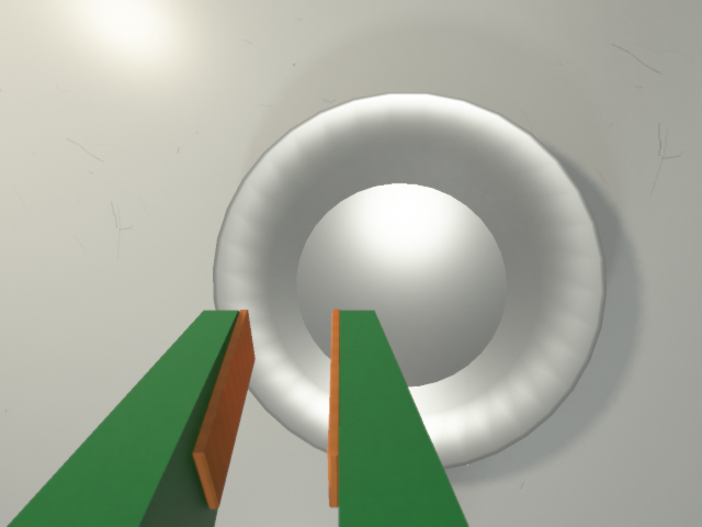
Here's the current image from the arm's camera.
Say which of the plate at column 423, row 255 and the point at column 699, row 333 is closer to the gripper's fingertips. the plate
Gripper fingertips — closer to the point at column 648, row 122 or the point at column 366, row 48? the point at column 366, row 48
